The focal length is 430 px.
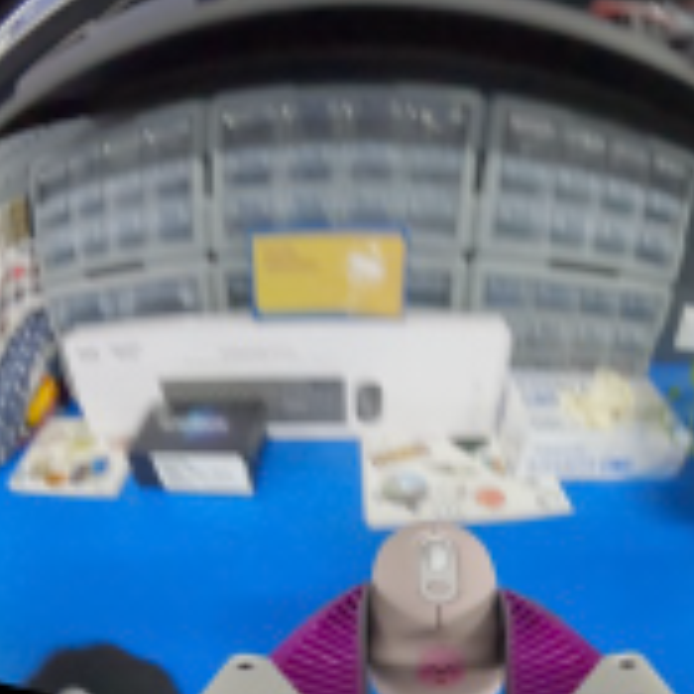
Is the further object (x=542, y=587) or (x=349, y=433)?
(x=349, y=433)

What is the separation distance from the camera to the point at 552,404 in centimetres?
43.0

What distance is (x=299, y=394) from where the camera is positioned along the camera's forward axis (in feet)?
1.563

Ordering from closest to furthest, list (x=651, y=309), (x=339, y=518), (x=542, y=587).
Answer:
(x=542, y=587) < (x=339, y=518) < (x=651, y=309)

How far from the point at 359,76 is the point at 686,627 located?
746 millimetres

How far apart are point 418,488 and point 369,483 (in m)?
0.052

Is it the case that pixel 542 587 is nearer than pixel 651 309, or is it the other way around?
pixel 542 587

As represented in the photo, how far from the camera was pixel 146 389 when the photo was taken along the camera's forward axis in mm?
486

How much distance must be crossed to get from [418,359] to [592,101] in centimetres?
48.4

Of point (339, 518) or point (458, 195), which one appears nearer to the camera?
point (339, 518)

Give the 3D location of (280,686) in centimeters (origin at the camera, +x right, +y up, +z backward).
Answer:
(-2.0, -7.7, -7.8)

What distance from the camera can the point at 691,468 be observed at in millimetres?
413

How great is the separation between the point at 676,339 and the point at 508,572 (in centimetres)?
62.8

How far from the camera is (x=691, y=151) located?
0.496 metres

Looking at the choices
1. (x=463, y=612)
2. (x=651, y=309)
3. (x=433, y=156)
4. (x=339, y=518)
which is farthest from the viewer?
(x=651, y=309)

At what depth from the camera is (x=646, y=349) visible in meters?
0.504

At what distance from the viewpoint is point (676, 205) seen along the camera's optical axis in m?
0.407

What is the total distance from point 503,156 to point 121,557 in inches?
22.05

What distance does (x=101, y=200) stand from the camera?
1.493 ft

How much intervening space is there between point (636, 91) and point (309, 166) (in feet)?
1.415

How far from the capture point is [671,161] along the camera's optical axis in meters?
0.379

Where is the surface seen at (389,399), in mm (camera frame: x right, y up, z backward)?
(46, -57, -475)

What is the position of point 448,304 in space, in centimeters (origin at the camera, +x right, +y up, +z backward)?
(11.5, 5.1, -49.3)
